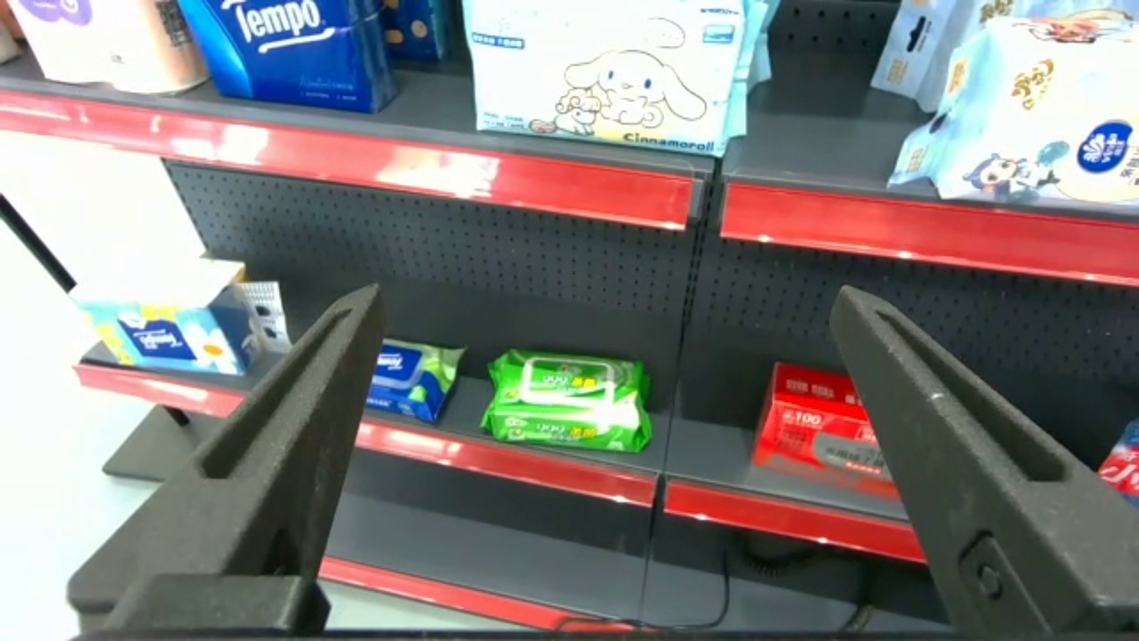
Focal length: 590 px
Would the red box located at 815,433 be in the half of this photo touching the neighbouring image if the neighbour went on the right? Yes.
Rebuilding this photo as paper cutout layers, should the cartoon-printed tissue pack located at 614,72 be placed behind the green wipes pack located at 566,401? No.
